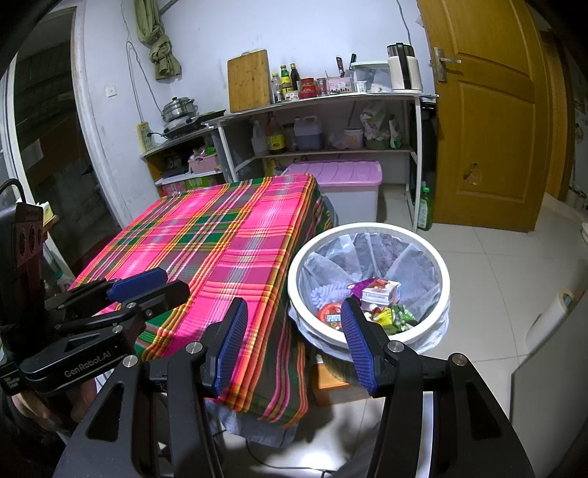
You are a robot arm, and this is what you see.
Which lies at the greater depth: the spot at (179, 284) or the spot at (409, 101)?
the spot at (409, 101)
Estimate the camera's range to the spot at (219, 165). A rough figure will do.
about 1206mm
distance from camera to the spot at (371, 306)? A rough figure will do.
about 353mm
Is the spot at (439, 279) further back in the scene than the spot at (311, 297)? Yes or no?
no
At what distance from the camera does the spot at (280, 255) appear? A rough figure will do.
about 341mm
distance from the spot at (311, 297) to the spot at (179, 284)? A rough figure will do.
about 241mm
